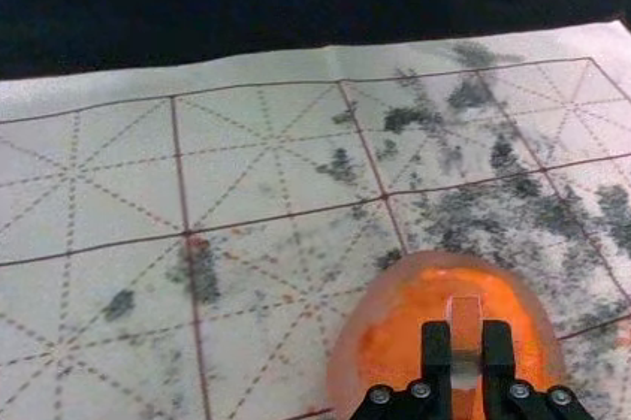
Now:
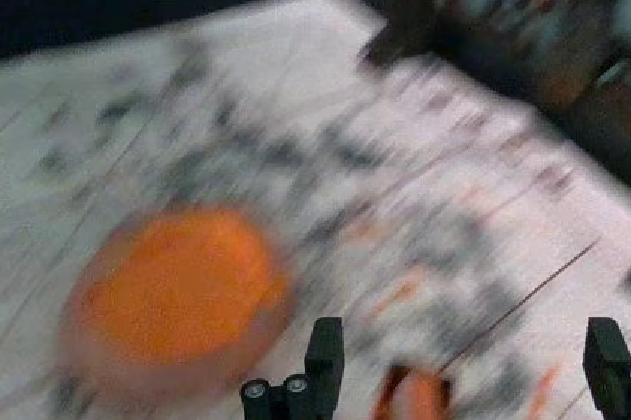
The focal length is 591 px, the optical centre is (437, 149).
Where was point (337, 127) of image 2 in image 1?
[618, 195]
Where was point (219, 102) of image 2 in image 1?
[498, 133]
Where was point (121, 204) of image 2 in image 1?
[396, 230]
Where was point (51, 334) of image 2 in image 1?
[318, 363]
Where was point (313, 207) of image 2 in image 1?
[588, 289]
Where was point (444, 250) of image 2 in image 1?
out of view
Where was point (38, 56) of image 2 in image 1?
[336, 45]
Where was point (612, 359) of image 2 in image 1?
on the gripper
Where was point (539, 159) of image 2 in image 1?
out of view
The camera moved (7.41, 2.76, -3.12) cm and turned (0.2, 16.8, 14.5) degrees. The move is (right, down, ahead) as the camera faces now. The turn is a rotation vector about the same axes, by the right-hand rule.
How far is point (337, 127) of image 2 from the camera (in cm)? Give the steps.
In image 1: (618, 195)
Lens distortion: small
With the camera's turn undone = (618, 195) rotated by (-0.2, -16.8, -14.5) degrees = (447, 172)
Shift in x = 447 - 337 = 110 px
Pixels from centre = 447 - 437 = 10 px
Depth = (focal length * move right - pixels from centre * move ahead) / shift = (591 * 7.41 - 10 * (-3.12)) / 110 = (4379.31 - (-31.2)) / 110 = 4410.51 / 110 = 40.1 cm
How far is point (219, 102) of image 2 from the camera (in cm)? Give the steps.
In image 1: (498, 133)
Lens distortion: small
With the camera's turn undone = (498, 133) rotated by (-0.2, -16.8, -14.5) degrees = (319, 142)
Shift in x = 319 - 219 = 100 px
Pixels from centre = 319 - 437 = -118 px
Depth = (focal length * move right - pixels from centre * move ahead) / shift = (591 * 7.41 - (-118) * (-3.12)) / 100 = (4379.31 - 368.16) / 100 = 4011.15 / 100 = 40.1 cm
